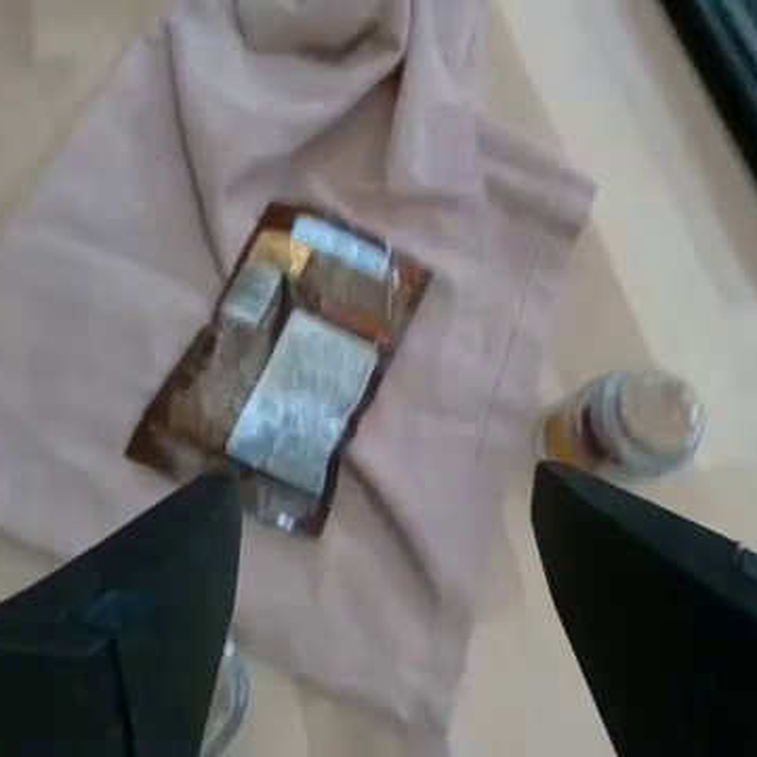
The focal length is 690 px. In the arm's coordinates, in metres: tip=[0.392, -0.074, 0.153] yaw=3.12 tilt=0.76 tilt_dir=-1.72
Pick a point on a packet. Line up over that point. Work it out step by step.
Packet: at (280, 362)
Spot straight below the gripper: (302, 586)
Offset right in the image ≈ -0.011 m
Offset up in the image ≈ 0.082 m
Image right, in the arm's axes = (cos(yaw), sin(yaw)) = (cos(3.12), sin(3.12)) = (-1.000, 0.022)
Image up, in the arm's axes = (-sin(yaw), cos(yaw)) = (-0.022, -1.000)
Move = offset right × image right + offset up × image up = -0.011 × (-1.000, 0.022) + 0.082 × (-0.022, -1.000) = (0.009, -0.082) m
Target = tip + move = (0.392, -0.074) + (0.009, -0.082) = (0.401, -0.156) m
Distance to move = √(0.009² + (-0.082)²) = 0.082 m
Lined up before moving (within 0.02 m)? 0.082 ≥ 0.02, so no
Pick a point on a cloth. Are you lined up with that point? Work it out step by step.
Cloth: at (72, 335)
Spot straight below the gripper: (302, 586)
Offset right in the image ≈ -0.092 m
Offset up in the image ≈ 0.092 m
Image right, in the arm's axes = (cos(yaw), sin(yaw)) = (cos(3.12), sin(3.12)) = (-1.000, 0.022)
Image up, in the arm's axes = (-sin(yaw), cos(yaw)) = (-0.022, -1.000)
Move = offset right × image right + offset up × image up = -0.092 × (-1.000, 0.022) + 0.092 × (-0.022, -1.000) = (0.090, -0.094) m
Target = tip + move = (0.392, -0.074) + (0.090, -0.094) = (0.482, -0.168) m
Distance to move = √(0.090² + (-0.094)²) = 0.130 m
Lined up (within 0.02 m)? 0.130 ≥ 0.02, so no
